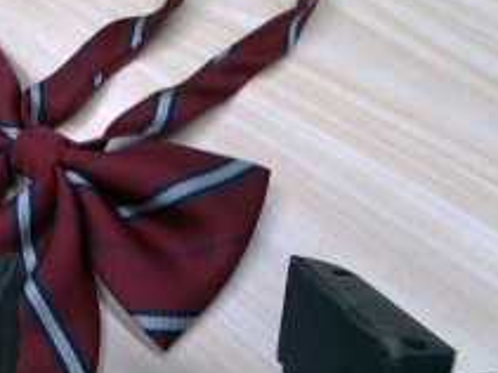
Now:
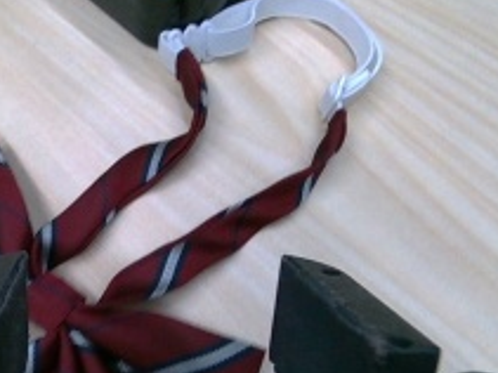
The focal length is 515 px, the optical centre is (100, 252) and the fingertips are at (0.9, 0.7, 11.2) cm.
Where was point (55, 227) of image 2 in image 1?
[42, 90]
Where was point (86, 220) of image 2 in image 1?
[73, 82]
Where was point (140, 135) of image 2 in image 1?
[119, 13]
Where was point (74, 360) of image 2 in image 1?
[72, 196]
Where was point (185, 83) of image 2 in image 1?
out of view
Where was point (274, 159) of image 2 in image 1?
[256, 19]
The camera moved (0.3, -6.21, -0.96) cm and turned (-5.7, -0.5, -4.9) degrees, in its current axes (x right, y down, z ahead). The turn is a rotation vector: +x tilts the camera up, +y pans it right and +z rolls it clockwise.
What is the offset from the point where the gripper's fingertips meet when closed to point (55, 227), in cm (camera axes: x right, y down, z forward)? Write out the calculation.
Same point in image 1: (42, 90)
Lens distortion: small
Corrected for the turn = (42, 90) rotated by (5.7, 0.5, 4.9) degrees = (61, 27)
Parallax in y = 27 - 227 = -200 px
Pixels from centre = 27 - 252 = -225 px
Depth = (focal length · move down - pixels from centre · move ahead) / parallax = (515 · (-6.21) - (-225) · (-0.96)) / (-200) = (-3198.15 - 216) / (-200) = -3414.15 / (-200) = 17.1 cm
Right of the camera = (x - centre x) · depth / focal length = (55 - 100) · 17.1 / 515 = -1.5 cm
Down from the camera = (y - centre y) · depth / focal length = (227 - 252) · 17.1 / 515 = -0.8 cm
From the fingertips = (right, down, depth) - fingertips = (-1.5, -0.8, 17.1) - (0.9, 0.7, 11.2) = (-2.4, -1.5, 5.9) cm
Between the fingers? no
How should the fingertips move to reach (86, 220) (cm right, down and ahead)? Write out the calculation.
Same point in image 1: (73, 82)
Lens distortion: small
Corrected for the turn = (73, 82) rotated by (5.7, 0.5, 4.9) degrees = (94, 22)
Parallax in y = 22 - 220 = -198 px
Pixels from centre = 22 - 252 = -230 px
Depth = (focal length · move down - pixels from centre · move ahead) / parallax = (515 · (-6.21) - (-230) · (-0.96)) / (-198) = (-3198.15 - 220.8) / (-198) = -3418.95 / (-198) = 17.3 cm
Right of the camera = (x - centre x) · depth / focal length = (86 - 100) · 17.3 / 515 = -0.5 cm
Down from the camera = (y - centre y) · depth / focal length = (220 - 252) · 17.3 / 515 = -1.1 cm
From the fingertips = (right, down, depth) - fingertips = (-0.5, -1.1, 17.3) - (0.9, 0.7, 11.2) = (-1.4, -1.8, 6.1) cm
Between the fingers? no
